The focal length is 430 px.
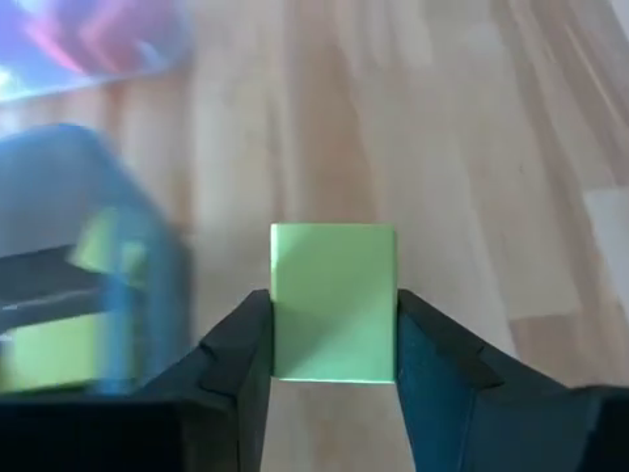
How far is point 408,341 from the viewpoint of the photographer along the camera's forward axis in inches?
3.43

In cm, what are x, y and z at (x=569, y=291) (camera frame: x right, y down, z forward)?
(10.5, 2.3, 17.9)

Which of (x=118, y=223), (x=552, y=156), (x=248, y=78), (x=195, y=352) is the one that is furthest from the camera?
(x=248, y=78)

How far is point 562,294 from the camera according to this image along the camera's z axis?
0.589 ft

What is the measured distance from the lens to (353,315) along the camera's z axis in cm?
9.7

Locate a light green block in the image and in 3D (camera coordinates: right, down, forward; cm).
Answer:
[332,302], at (0.4, 1.5, 9.8)

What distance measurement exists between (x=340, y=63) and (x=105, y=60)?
0.142 m

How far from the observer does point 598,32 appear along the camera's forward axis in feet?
0.717

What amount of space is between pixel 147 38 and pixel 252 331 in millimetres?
226

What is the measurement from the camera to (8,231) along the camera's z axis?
0.720 feet

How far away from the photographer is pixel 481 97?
217mm

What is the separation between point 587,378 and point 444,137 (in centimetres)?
12.1

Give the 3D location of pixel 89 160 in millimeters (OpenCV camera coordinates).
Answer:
(-89, -30, 163)

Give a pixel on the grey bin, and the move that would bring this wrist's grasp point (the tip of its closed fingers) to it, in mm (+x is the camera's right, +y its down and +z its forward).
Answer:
(16, 302), offset (-167, 16, 112)

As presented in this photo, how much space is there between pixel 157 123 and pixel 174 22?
2.60 inches

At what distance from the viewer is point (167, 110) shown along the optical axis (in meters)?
0.251

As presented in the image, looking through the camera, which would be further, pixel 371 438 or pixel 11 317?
pixel 11 317

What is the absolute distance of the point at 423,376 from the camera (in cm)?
8.0

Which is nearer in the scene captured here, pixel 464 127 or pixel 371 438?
pixel 371 438
